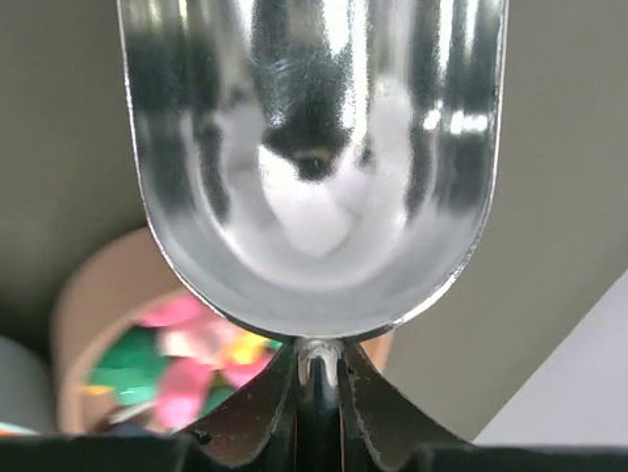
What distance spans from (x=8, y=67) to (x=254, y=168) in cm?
6.8

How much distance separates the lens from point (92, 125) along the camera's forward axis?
0.14 meters

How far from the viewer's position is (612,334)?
37.5 cm

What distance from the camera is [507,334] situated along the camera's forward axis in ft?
0.99

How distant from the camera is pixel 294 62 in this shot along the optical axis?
3.74 inches

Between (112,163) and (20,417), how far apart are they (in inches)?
2.85

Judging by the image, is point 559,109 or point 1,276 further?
point 559,109

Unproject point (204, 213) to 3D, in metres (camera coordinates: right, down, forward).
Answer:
(-0.023, -0.004, 0.108)

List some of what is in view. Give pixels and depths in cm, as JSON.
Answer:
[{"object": "metal scoop", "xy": [310, 121], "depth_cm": 10.0}, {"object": "tan tray", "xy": [100, 305], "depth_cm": 13.9}]

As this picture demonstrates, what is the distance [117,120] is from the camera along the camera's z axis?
0.463ft

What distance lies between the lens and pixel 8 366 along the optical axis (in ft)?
0.47

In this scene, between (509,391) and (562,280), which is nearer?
(562,280)

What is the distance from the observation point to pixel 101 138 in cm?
14.2

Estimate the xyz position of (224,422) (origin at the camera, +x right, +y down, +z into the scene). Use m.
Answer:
(-0.014, 0.029, 0.079)

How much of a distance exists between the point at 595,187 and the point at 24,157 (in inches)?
10.19

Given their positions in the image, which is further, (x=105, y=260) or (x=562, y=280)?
(x=562, y=280)

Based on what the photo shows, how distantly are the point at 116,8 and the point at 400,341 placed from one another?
0.19m

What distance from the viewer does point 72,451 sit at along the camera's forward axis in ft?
0.11
